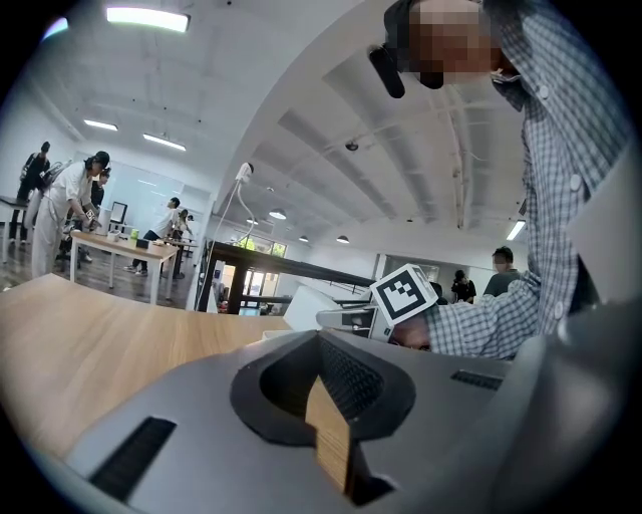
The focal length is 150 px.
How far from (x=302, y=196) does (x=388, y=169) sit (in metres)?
3.133

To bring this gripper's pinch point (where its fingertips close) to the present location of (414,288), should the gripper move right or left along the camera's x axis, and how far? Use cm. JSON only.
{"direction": "right", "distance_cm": 11.7}

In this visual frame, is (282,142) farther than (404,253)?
No

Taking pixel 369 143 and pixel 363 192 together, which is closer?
pixel 369 143

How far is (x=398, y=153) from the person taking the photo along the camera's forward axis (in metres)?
2.564

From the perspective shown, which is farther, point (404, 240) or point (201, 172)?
point (404, 240)

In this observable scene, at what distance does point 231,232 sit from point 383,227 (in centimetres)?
624.9

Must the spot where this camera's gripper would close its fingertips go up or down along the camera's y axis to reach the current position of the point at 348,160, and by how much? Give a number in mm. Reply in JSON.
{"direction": "up", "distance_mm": 2413}

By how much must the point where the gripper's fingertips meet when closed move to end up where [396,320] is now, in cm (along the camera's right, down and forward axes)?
(9.3, 3.1, 6.6)

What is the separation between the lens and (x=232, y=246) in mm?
646

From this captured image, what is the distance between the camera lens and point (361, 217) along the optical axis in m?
5.857

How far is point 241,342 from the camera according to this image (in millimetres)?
378

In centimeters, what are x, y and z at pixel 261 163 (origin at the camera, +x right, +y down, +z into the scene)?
(-168.3, -271.8, 383.9)

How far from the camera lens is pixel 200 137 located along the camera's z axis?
274.4cm

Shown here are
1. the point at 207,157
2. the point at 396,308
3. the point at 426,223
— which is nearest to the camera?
the point at 396,308

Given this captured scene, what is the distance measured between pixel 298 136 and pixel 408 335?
371.5 centimetres

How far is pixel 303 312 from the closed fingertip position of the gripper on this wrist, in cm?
21.2

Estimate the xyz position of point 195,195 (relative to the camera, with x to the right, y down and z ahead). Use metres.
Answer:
(-3.807, -1.882, 3.691)

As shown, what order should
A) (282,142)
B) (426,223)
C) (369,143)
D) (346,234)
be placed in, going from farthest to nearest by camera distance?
1. (346,234)
2. (426,223)
3. (282,142)
4. (369,143)

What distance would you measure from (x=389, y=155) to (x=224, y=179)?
3278mm

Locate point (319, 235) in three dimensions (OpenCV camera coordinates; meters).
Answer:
(0.009, -0.959, 6.814)

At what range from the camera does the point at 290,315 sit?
32.5cm

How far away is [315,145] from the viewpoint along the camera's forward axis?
297.1 cm

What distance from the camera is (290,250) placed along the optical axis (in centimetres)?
631.1

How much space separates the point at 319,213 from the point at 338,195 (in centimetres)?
150.8

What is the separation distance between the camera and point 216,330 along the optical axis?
1.275 feet

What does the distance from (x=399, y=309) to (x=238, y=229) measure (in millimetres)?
6896
